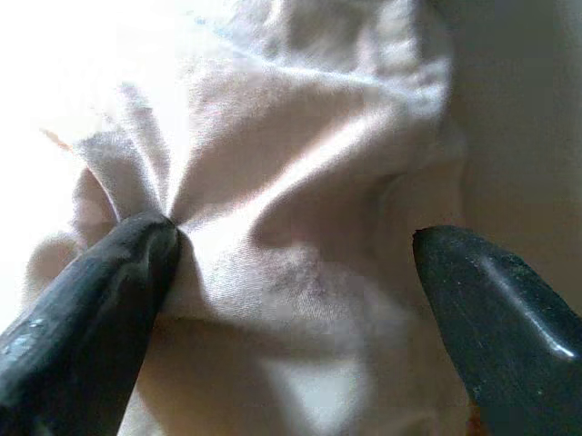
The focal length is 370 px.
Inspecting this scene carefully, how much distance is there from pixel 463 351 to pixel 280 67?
3.02 inches

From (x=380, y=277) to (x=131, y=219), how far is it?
0.221ft

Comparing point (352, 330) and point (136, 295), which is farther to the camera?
point (352, 330)

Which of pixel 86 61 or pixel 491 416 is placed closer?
pixel 491 416

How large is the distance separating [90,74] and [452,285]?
4.04 inches

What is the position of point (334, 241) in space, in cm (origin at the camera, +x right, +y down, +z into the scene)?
(1.1, 0.7, 9.6)

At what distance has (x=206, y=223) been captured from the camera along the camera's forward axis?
9.4 centimetres

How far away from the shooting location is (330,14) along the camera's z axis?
9.3 centimetres

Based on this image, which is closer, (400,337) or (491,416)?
(491,416)

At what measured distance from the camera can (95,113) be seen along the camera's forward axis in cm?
9.3

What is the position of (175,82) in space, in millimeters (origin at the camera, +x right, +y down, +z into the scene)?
(-27, -31, 87)

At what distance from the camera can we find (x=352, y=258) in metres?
0.10

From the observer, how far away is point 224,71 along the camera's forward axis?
8.5cm

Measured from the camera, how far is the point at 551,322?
58 millimetres

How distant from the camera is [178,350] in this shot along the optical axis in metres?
0.09

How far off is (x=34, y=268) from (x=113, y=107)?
0.04 meters

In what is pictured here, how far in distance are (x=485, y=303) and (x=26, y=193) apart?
0.12 meters

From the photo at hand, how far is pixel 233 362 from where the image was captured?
95 millimetres

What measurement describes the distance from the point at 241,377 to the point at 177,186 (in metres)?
0.05

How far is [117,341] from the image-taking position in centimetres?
6.8

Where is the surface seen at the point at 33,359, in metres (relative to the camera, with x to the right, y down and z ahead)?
(-0.037, 0.021, 0.053)
